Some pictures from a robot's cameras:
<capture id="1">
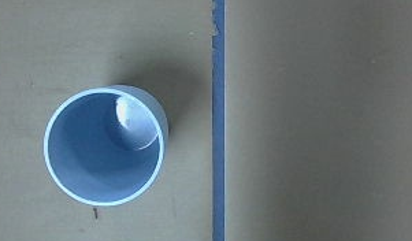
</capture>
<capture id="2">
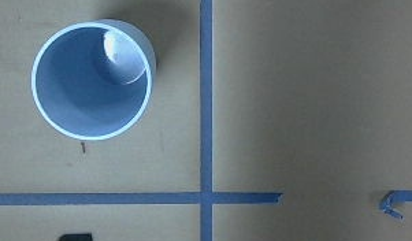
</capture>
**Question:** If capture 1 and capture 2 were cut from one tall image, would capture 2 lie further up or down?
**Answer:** Down.

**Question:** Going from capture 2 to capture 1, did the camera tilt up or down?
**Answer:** Up.

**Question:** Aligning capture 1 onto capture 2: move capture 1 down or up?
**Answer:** Up.

